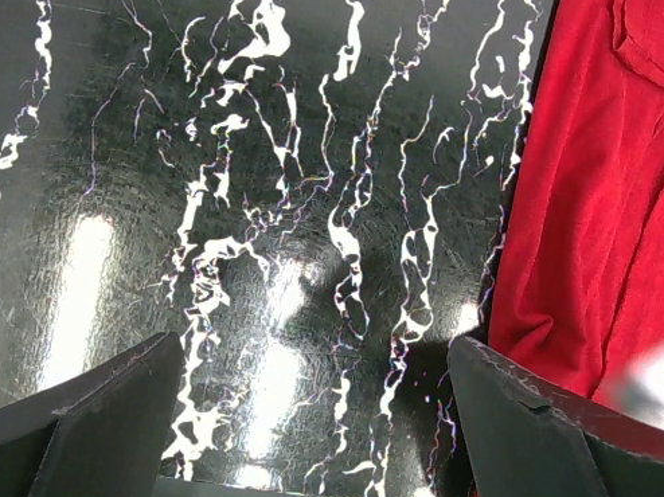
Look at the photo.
Q: Which one is more distant from the lens: the surface at (411, 414) or the surface at (12, 441)?
A: Farther: the surface at (411, 414)
Q: Work out how far the surface at (362, 62) is from the surface at (411, 414).
A: 24.3 centimetres or so.
Q: What is the distance between the camera and the surface at (210, 454)?
A: Roughly 32.9 centimetres.
